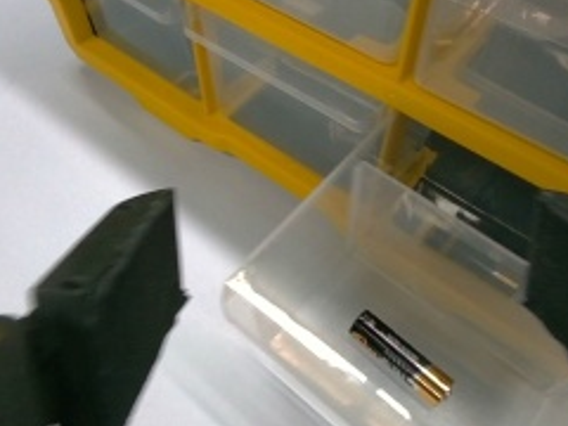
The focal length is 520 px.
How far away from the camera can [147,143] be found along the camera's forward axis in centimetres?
34.1

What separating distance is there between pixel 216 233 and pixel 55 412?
230 millimetres

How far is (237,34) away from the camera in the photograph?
0.241 m

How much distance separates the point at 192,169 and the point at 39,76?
5.95 inches

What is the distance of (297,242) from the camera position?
7.87 inches

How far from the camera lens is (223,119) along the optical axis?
31.8cm

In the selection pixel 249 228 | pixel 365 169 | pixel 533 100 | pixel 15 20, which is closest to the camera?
pixel 533 100

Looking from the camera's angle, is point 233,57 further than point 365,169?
Yes

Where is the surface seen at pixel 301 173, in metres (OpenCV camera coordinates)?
(0.010, -0.023, 0.294)

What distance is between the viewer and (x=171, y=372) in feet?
0.842

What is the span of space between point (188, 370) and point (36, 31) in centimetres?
30.7

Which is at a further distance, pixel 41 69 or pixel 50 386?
pixel 41 69

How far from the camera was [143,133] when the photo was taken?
1.134 feet

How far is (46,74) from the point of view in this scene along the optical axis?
0.381 metres

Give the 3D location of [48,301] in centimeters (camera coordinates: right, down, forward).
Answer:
(-3.0, 1.1, 6.7)

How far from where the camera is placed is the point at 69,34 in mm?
357

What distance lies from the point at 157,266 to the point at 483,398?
211 millimetres

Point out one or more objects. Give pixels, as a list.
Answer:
- pulled-out clear drawer [424,379]
